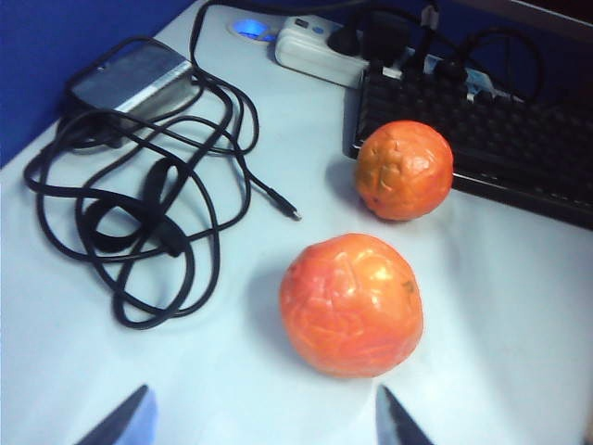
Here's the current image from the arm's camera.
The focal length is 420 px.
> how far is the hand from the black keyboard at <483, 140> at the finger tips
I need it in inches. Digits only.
14.8
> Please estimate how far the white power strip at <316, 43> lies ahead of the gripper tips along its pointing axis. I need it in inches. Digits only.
17.4
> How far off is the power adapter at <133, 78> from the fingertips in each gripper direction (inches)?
5.0 left / 0.7 up / 11.1 forward
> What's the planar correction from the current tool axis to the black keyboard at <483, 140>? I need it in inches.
7.0 right / 1.8 down
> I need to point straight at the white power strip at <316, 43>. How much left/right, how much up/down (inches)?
0.7 right / 1.1 up
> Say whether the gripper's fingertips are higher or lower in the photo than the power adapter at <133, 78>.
lower
